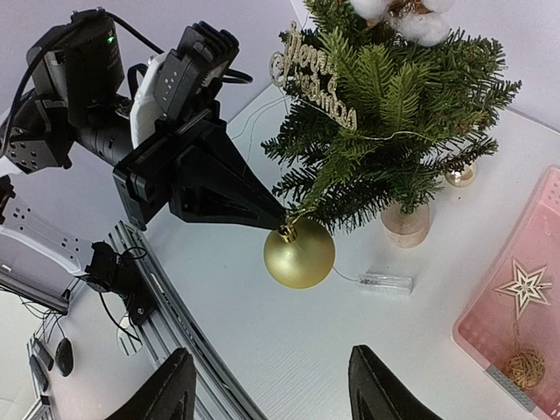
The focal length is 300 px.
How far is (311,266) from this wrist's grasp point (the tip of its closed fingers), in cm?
12.5

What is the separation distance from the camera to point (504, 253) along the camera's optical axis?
1.140ft

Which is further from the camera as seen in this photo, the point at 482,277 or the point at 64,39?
the point at 482,277

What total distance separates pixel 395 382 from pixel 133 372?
0.602 m

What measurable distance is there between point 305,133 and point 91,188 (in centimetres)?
62.5

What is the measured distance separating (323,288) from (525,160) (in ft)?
1.386

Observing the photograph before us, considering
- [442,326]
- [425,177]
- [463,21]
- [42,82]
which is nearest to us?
[42,82]

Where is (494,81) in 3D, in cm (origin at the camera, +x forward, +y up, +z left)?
(17.3, 9.9, -16.9)

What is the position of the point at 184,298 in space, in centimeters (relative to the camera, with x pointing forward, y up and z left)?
(55.4, -17.2, 17.5)

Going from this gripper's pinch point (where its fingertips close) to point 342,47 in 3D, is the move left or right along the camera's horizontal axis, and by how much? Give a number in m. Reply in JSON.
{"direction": "right", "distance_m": 0.036}

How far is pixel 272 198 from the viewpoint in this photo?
0.661 feet

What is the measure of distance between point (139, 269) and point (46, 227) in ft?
0.829

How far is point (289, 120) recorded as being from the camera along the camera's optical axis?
24.3 cm

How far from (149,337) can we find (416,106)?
0.585 meters

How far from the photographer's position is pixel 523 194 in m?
0.372

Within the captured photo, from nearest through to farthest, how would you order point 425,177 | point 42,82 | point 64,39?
1. point 64,39
2. point 42,82
3. point 425,177

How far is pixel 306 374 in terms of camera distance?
392 millimetres

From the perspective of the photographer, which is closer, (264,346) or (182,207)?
(182,207)

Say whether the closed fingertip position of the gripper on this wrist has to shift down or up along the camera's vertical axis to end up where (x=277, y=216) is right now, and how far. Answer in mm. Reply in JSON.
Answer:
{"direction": "up", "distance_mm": 48}

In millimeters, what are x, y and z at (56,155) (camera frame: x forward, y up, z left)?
(213, 48, 190)

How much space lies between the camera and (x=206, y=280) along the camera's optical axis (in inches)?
21.81

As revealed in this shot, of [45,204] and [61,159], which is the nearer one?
[61,159]

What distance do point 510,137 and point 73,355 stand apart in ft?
3.558

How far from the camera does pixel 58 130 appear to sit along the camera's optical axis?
207 mm

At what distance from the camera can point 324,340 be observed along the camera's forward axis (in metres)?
0.409

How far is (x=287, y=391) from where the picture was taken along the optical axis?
390mm

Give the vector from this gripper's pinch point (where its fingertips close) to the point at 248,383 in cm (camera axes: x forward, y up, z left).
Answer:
(32.5, -21.9, 4.0)
